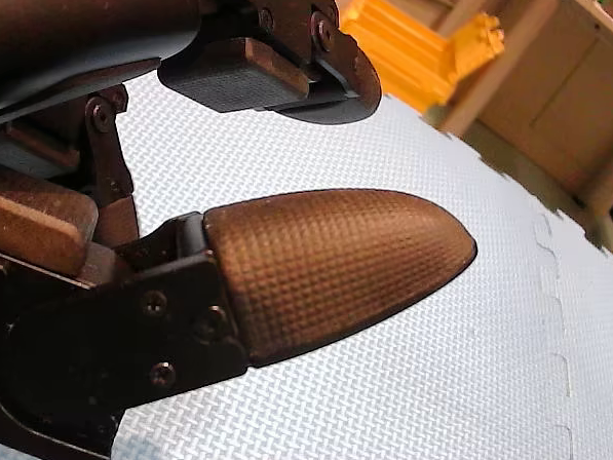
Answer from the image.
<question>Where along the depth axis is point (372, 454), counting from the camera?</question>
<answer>28.3 centimetres.</answer>
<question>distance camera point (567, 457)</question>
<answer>34.9 centimetres.</answer>
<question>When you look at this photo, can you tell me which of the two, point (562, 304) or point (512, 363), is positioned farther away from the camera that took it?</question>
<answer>Point (562, 304).</answer>
